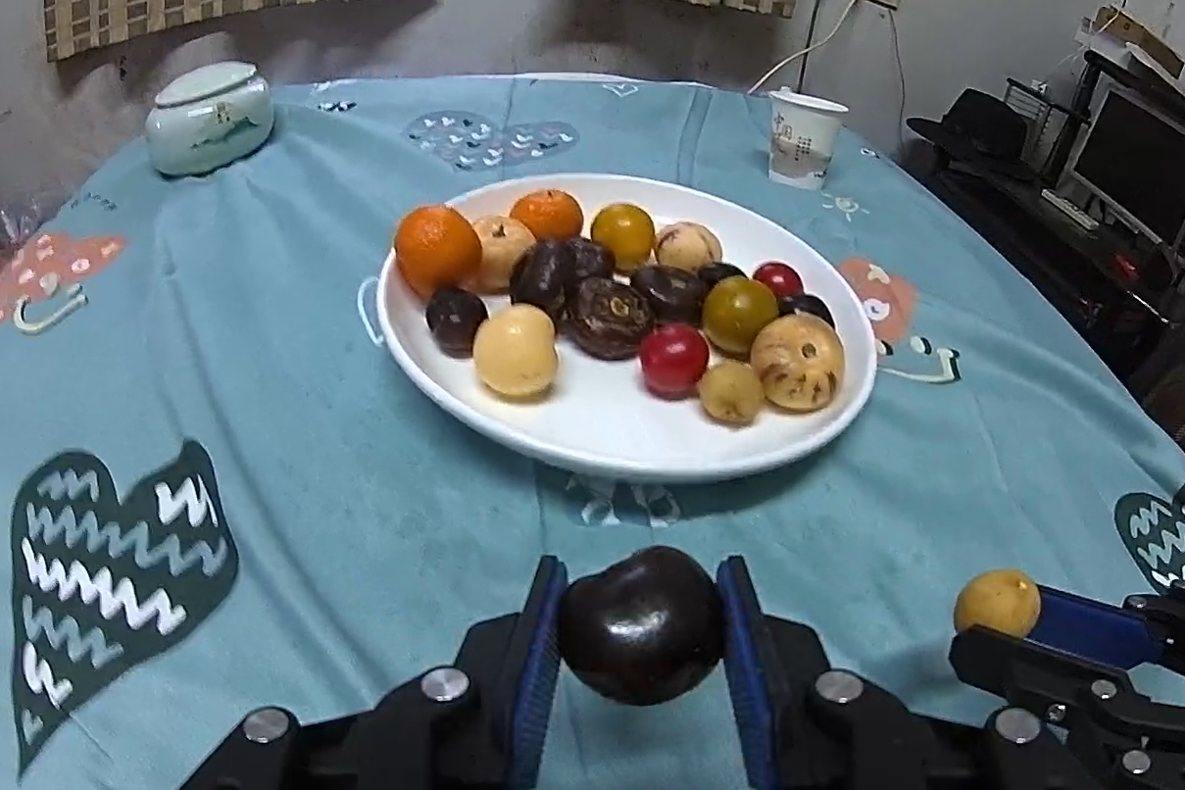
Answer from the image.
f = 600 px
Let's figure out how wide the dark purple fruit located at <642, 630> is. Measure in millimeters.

Close to 31 mm.

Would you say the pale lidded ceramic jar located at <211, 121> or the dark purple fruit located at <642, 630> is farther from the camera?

The pale lidded ceramic jar, it's more distant.

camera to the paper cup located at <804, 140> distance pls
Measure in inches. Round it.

Depth: 19 in.

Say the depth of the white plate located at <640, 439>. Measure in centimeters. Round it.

Depth: 26 cm.

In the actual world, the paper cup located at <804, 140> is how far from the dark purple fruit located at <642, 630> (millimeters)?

I'd say 492 mm.

